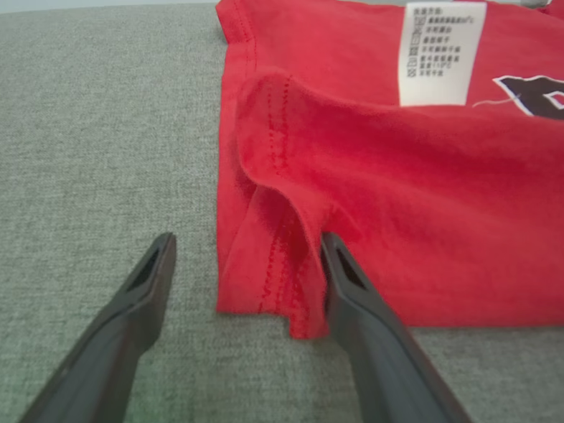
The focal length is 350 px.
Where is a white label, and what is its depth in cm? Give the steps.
Pixel: (441, 53)
Opposite edges: (432, 105), (446, 2)
Span in pixels = √((446 - 432)² + (105 - 2)²) = 104 px
True span ≈ 3.0 cm
Distance from the camera = focal length × true span / span in pixels = 350 × 3.0 / 104 = 10.1 cm
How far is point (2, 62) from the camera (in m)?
0.201
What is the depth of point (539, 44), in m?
0.199
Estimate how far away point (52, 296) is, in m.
0.102
